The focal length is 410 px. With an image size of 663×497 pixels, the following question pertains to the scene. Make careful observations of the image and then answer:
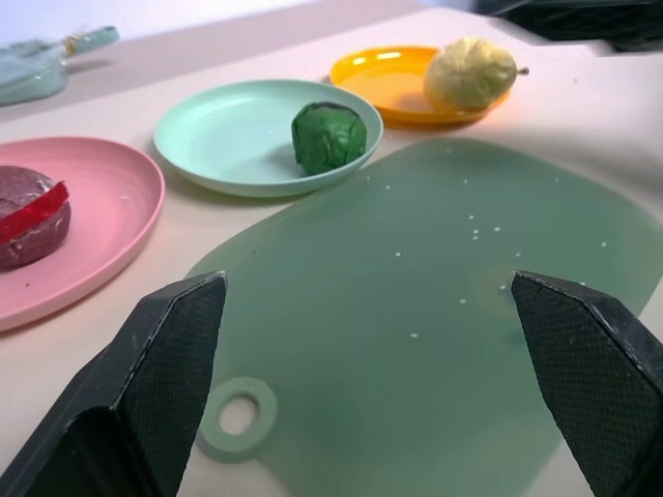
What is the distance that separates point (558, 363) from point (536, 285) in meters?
0.018

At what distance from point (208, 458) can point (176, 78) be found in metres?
0.447

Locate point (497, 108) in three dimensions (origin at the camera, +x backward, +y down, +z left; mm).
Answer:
(-425, -149, -174)

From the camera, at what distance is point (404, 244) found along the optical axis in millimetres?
261

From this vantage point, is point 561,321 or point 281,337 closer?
point 561,321

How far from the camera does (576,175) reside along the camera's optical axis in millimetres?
325

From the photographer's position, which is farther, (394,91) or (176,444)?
(394,91)

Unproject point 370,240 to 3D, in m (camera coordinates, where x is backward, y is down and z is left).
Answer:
(-0.264, -0.006, -0.025)

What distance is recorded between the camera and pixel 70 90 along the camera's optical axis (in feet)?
1.474

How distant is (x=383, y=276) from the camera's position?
0.240 metres

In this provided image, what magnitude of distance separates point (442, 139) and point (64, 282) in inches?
12.30

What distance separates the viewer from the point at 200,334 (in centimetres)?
8.3

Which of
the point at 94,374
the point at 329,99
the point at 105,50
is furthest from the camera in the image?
the point at 105,50

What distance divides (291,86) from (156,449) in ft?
1.298

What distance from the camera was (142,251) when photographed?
255 millimetres

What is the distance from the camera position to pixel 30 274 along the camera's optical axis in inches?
9.31

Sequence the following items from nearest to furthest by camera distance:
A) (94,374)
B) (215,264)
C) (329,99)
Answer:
1. (94,374)
2. (215,264)
3. (329,99)

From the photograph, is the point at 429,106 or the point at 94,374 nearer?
the point at 94,374

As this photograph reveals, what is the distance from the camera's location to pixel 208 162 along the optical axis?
0.330 m

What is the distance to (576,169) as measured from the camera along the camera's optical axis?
0.334m

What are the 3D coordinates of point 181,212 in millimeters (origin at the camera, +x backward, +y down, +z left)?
(-284, -26, 104)

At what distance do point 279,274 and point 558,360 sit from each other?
17.6cm

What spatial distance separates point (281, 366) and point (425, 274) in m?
0.100
